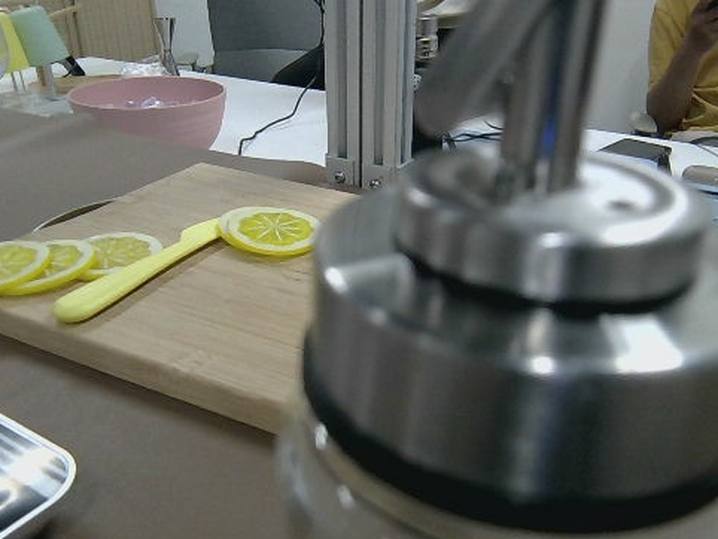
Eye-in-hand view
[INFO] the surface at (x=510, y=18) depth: 205 millimeters.
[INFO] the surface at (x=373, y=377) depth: 224 millimeters.
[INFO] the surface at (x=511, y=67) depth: 216 millimeters.
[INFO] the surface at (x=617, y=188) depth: 283 millimeters.
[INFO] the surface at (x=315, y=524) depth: 239 millimeters.
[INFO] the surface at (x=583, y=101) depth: 230 millimeters.
